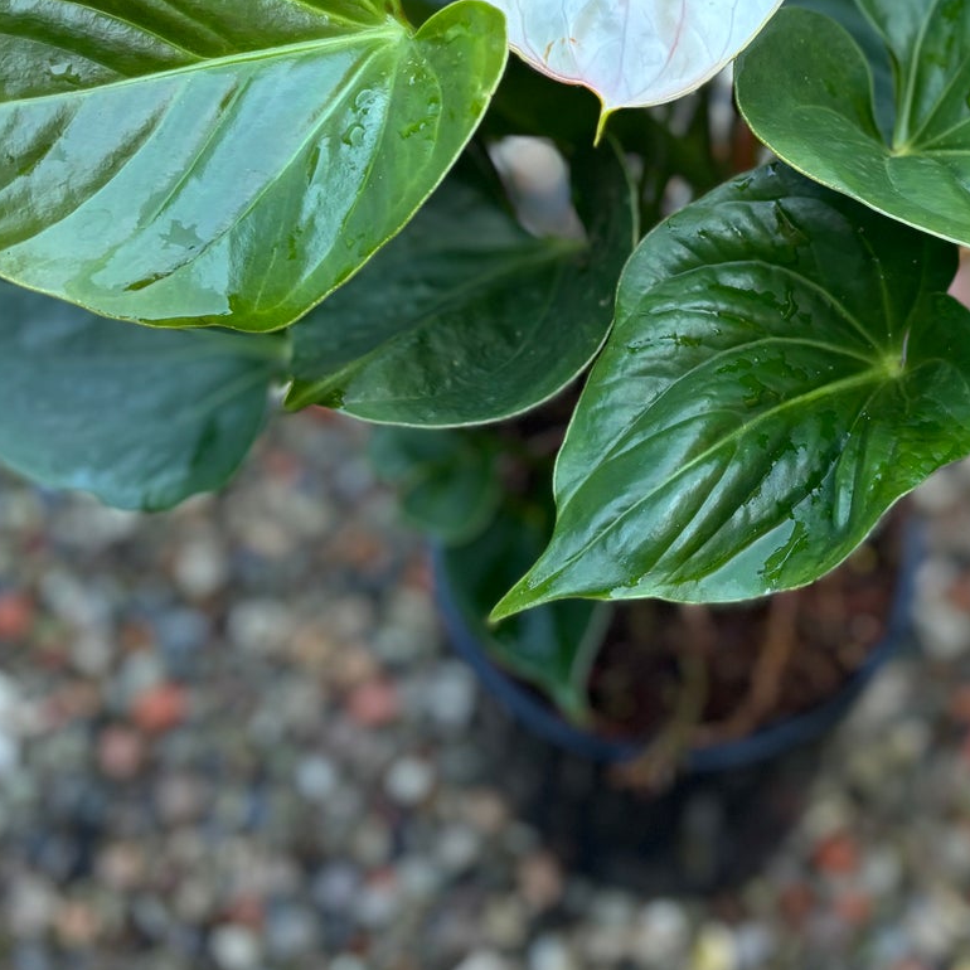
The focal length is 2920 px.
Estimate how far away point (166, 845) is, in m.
1.029
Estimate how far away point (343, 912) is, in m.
1.018
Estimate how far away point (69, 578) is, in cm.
109.0
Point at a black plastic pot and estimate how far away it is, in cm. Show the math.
Location: (702, 789)
Edges: (495, 779), (818, 764)
Span in the image = sqrt((818 - 495)**2 + (779 - 764)**2) = 323 px
Physical span ~ 10.7 cm
Distance from the camera = focal length * physical span / span in the image = 2920 * 10.7 / 323 = 96.7 cm
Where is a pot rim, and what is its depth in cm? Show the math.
Location: (717, 748)
Edges: (490, 693), (908, 638)
Span in the image = sqrt((908 - 490)**2 + (693 - 638)**2) = 422 px
Physical span ~ 13.2 cm
Distance from the camera = focal length * physical span / span in the image = 2920 * 13.2 / 422 = 91.3 cm
